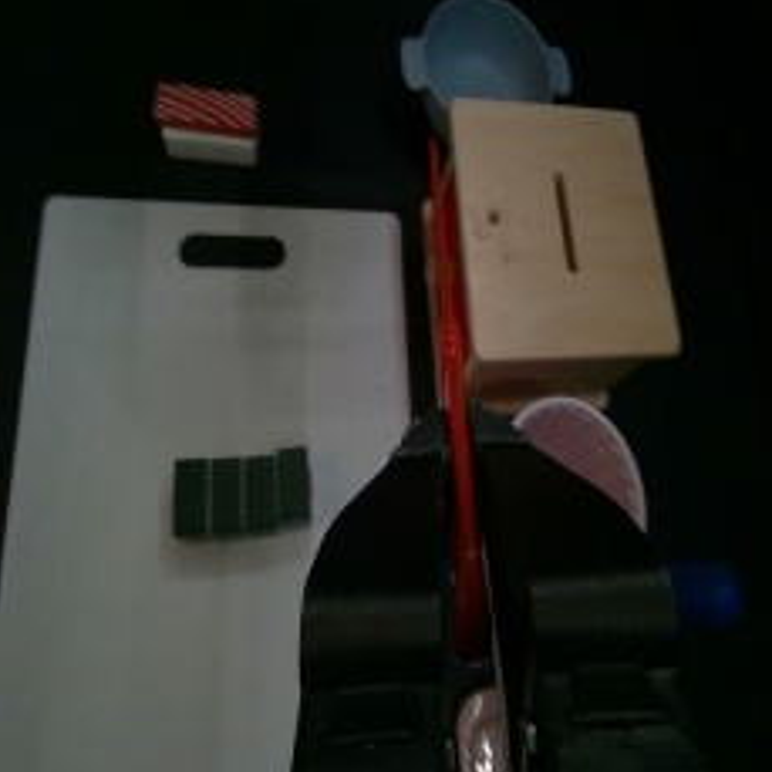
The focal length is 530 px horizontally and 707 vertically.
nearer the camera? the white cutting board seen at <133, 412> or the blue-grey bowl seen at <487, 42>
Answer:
The white cutting board
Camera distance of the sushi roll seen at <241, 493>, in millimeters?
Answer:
355 mm
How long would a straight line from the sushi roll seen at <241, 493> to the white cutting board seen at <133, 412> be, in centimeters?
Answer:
9.6 cm
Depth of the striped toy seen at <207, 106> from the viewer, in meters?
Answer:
0.411 m
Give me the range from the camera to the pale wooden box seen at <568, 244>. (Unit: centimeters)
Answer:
37.5 cm
